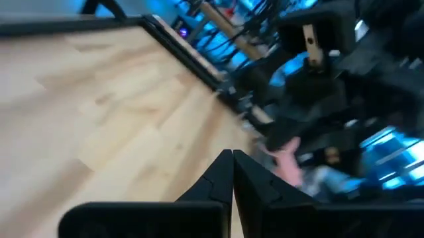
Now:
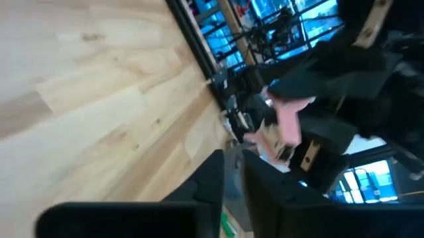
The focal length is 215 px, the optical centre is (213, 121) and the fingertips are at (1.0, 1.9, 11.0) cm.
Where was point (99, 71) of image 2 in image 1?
[116, 123]
